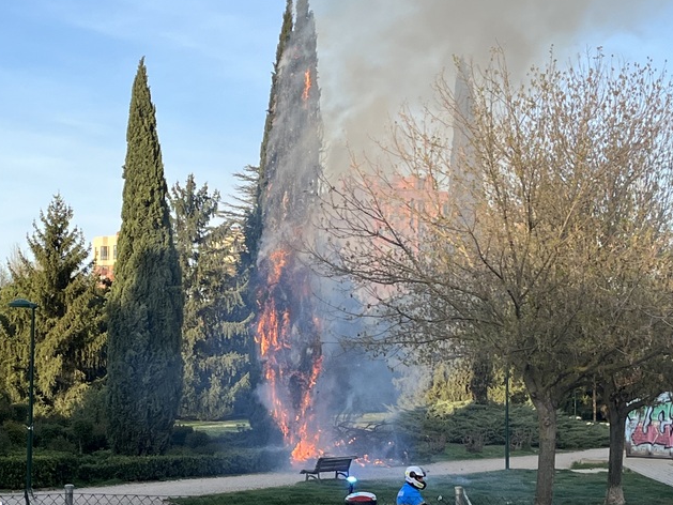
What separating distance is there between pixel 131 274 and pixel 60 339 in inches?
354

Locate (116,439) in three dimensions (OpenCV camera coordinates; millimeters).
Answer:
(-5898, 5011, 29720)

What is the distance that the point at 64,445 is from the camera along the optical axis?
28671mm

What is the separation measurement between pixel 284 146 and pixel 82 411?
1134 centimetres

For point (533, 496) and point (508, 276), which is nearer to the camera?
point (508, 276)

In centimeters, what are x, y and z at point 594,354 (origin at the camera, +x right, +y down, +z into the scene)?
(451, 180, 2039)

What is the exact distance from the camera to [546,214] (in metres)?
19.4

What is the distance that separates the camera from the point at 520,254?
19.1 metres

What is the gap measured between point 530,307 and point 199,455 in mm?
13154

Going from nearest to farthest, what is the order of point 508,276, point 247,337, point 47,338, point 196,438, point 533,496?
point 508,276 < point 533,496 < point 196,438 < point 47,338 < point 247,337

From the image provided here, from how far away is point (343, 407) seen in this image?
42.8 metres

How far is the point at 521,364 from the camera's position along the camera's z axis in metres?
20.3

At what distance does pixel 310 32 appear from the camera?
129 feet

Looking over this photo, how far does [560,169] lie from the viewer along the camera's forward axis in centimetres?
1986

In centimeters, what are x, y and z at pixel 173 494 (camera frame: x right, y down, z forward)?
(-345, 514, 2365)

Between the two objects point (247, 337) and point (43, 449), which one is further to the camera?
point (247, 337)

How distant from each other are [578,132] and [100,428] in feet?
53.5

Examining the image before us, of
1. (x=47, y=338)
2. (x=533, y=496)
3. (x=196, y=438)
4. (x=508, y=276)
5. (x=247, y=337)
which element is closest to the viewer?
(x=508, y=276)

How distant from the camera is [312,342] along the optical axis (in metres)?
35.7

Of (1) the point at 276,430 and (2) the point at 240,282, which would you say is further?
(2) the point at 240,282

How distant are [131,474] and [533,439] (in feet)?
69.9

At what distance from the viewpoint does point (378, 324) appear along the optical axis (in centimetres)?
2200

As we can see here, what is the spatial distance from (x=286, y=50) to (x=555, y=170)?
2136 centimetres
